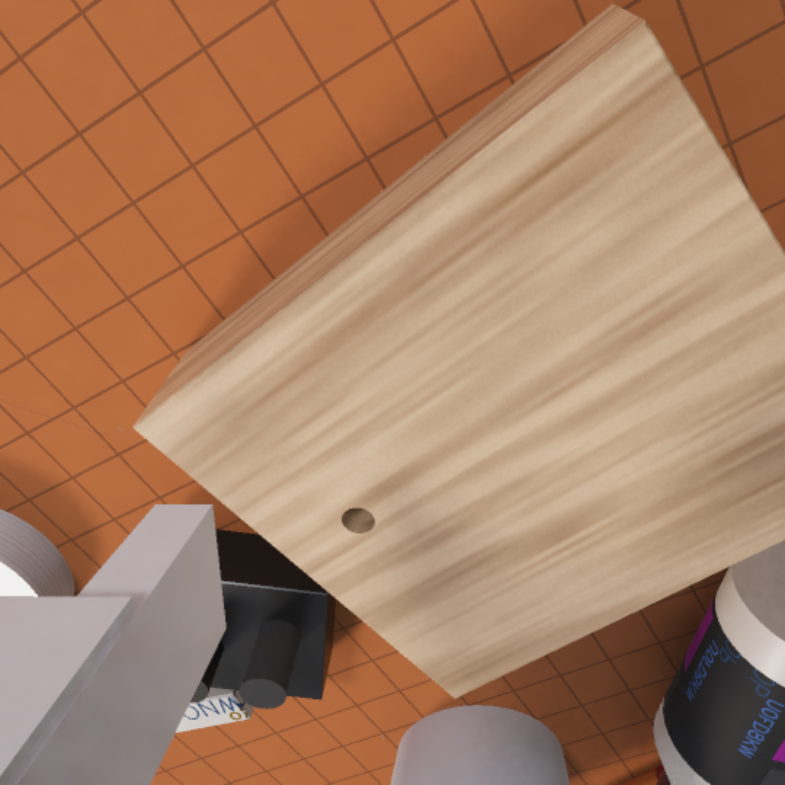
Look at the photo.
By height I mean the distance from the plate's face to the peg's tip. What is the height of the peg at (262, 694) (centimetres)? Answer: 2.4
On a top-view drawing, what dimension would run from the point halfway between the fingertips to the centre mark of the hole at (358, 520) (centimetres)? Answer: 6.5
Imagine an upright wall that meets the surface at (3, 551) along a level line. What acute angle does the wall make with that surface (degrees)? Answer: 0
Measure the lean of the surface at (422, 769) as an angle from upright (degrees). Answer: 6
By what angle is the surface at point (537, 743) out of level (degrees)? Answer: 84
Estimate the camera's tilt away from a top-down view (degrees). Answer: 32
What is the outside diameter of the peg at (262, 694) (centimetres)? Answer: 1.5
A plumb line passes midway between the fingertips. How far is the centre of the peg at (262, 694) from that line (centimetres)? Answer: 14.0
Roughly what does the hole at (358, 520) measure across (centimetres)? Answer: 0.9
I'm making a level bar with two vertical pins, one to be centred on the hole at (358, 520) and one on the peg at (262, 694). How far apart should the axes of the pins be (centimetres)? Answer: 7.6
